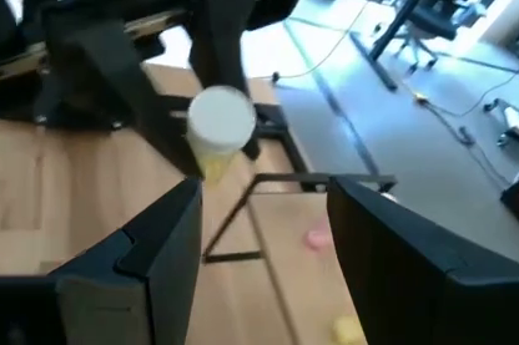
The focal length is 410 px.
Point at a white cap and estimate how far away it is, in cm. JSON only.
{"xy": [221, 113], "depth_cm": 16.5}
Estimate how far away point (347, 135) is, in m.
2.41
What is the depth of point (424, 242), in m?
0.07
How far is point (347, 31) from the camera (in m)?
3.58
